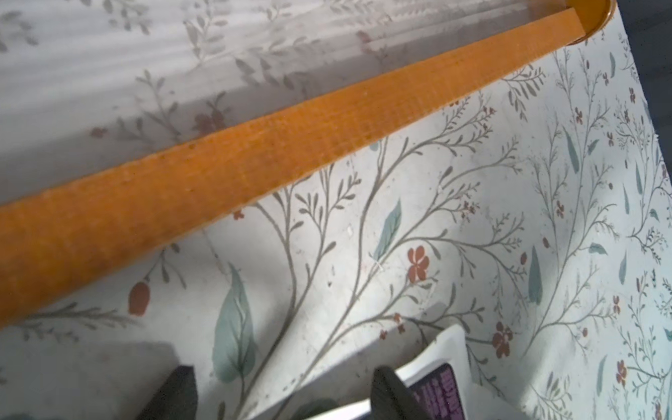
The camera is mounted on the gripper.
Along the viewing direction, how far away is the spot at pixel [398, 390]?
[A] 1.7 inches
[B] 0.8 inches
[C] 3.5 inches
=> [C] 3.5 inches
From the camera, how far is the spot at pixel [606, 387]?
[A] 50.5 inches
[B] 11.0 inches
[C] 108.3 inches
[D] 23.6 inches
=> [B] 11.0 inches
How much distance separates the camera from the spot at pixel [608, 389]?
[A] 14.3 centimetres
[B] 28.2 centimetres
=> [B] 28.2 centimetres
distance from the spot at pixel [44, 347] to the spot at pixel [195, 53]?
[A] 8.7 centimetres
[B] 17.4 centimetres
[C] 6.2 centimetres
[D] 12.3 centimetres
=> [A] 8.7 centimetres
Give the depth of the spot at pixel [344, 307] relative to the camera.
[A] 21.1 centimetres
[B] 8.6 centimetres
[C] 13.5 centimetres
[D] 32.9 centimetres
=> [C] 13.5 centimetres
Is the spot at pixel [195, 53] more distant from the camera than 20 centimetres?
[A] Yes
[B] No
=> [B] No
